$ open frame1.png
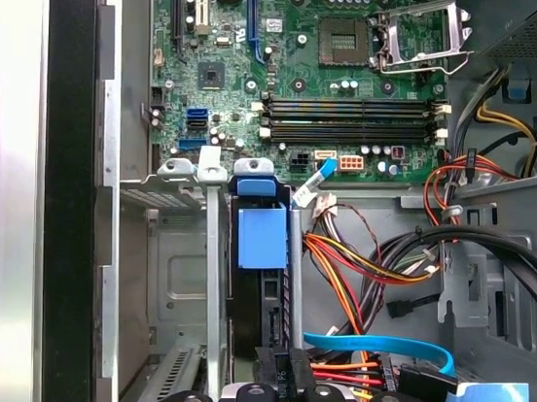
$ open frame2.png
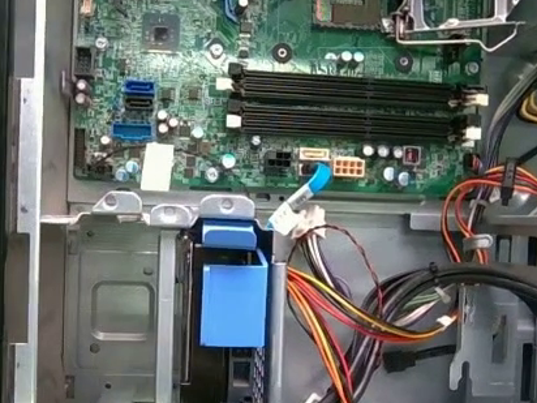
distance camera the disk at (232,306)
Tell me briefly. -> Around 6.4 inches.
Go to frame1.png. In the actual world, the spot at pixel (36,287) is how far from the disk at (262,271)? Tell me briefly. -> 3.5 inches or so.
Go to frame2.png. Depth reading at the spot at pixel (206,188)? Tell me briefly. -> Close to 11.9 inches.
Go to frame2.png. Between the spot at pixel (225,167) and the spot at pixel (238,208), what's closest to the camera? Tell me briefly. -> The spot at pixel (238,208) sits closer.
